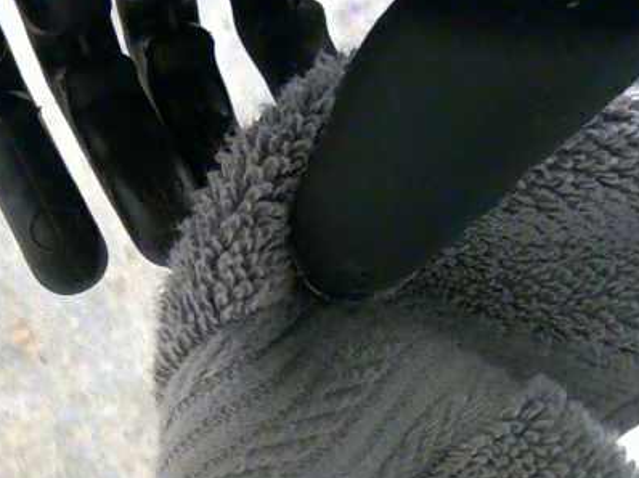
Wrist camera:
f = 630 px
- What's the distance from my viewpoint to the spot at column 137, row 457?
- Approx. 65.2 cm
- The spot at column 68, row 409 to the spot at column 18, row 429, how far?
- Approx. 5.3 cm
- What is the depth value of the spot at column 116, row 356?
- Approx. 66.3 cm
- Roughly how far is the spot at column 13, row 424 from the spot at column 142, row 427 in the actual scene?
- Approx. 13.3 cm
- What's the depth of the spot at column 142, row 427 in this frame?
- Approx. 65.9 cm
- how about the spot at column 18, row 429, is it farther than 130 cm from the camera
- Nope
